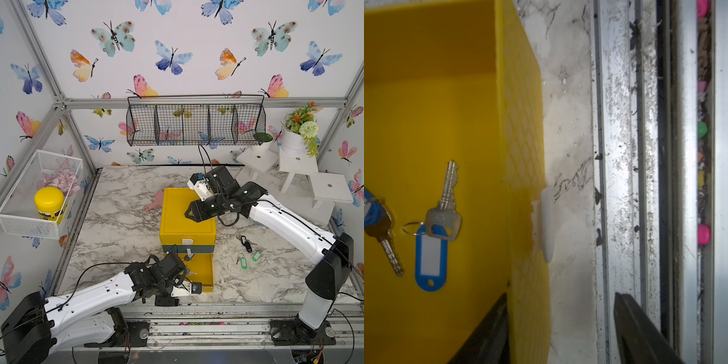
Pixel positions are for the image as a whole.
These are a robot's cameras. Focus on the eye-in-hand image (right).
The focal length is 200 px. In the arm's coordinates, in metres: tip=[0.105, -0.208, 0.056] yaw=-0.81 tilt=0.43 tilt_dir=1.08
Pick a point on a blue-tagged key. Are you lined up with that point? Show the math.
Blue-tagged key: at (442, 217)
Going straight down, the gripper lands at: (574, 257)
Error right in the picture: about -0.095 m
Error up in the picture: about 0.026 m
Picture right, in the arm's axes = (cos(yaw), sin(yaw)) = (cos(-0.81), sin(-0.81)) = (0.689, -0.724)
Picture up, in the arm's axes = (-sin(yaw), cos(yaw)) = (0.724, 0.689)
Move = error right * picture right + error up * picture up = -0.095 * (0.689, -0.724) + 0.026 * (0.724, 0.689) = (-0.047, 0.087) m
Goal = tip + move = (0.105, -0.208) + (-0.047, 0.087) = (0.058, -0.121) m
Distance to move = sqrt((-0.047)^2 + 0.087^2) = 0.099 m
Lined up (within 0.02 m)? 0.099 >= 0.02, so no
